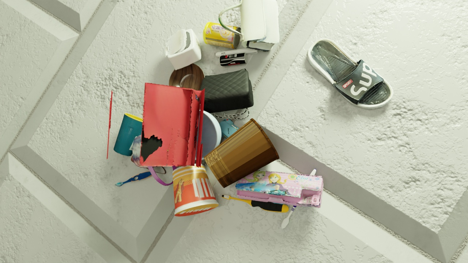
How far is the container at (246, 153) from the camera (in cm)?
90.7
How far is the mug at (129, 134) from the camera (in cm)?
105.8
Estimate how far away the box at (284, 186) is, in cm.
90.0
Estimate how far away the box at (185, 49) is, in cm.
102.7
